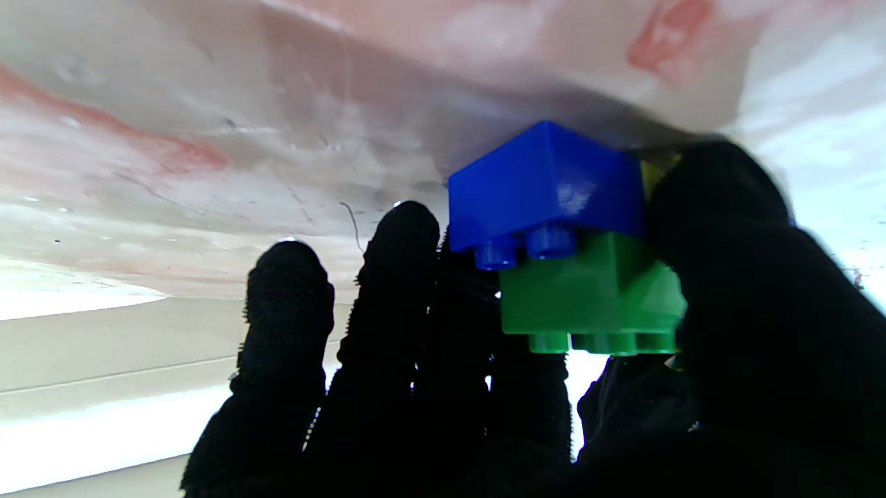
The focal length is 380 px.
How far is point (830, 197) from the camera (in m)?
0.111
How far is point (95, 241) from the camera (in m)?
0.157
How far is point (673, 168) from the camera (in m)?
0.077
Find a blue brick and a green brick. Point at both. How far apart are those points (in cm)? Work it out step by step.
Blue brick: at (552, 187), depth ≈ 6.5 cm
Green brick: at (598, 296), depth ≈ 7.1 cm
Gap in the image plane ≈ 2.2 cm
Depth gap = 7.1 − 6.5 = 0.6 cm
Distance = √(gap in the image plane² + depth gap²) = √(2.2² + 0.6²) = 2.3 cm
